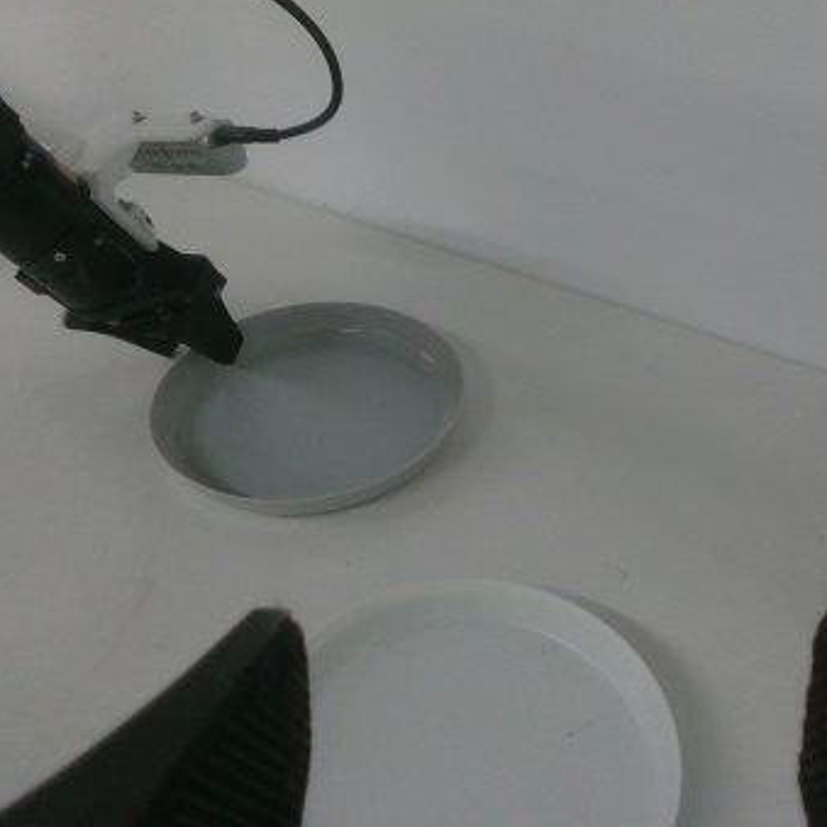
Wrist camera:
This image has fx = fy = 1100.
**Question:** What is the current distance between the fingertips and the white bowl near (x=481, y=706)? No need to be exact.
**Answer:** 16 in

